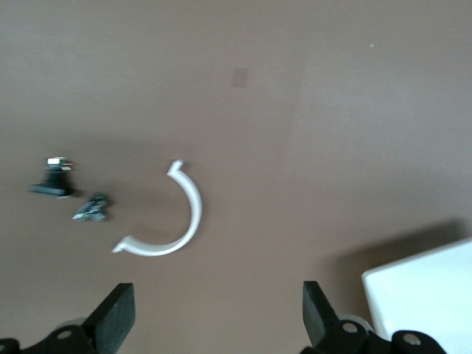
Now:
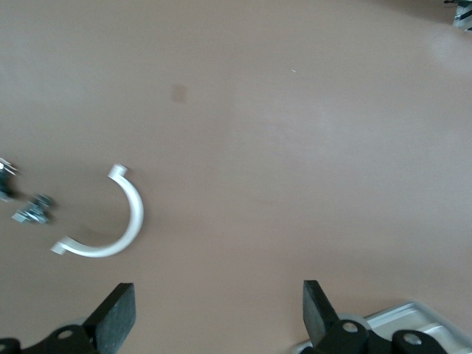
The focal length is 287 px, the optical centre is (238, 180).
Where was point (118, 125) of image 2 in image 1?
[174, 115]
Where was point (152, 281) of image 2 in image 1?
[212, 279]
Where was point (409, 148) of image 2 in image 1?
out of view
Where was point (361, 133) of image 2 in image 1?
[448, 116]
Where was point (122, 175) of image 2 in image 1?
[179, 169]
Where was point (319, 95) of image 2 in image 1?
[401, 73]
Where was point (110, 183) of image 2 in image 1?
[168, 178]
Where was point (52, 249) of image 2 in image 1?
[112, 249]
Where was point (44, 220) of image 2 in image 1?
[103, 218]
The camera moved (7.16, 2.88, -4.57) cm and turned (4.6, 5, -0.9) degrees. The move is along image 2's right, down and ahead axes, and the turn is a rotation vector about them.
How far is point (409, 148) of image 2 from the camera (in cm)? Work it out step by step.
In image 1: out of view, so can't triangulate
Estimated depth ≈ 56.9 cm
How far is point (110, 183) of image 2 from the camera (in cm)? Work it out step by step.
In image 1: (168, 178)
Lens distortion: small
With the camera's turn undone = (168, 178) rotated by (-4.6, -5, 0.9) degrees = (140, 200)
Disparity in x = 140 − 110 = 30 px
Pixels from centre = 140 − 238 = -98 px
Depth = (focal length × move right − pixels from centre × move ahead) ÷ disparity = (287 × 7.16 − (-98) × (-4.57)) ÷ 30 = (2054.92 − 447.86) ÷ 30 = 1607.06 ÷ 30 = 53.6 cm
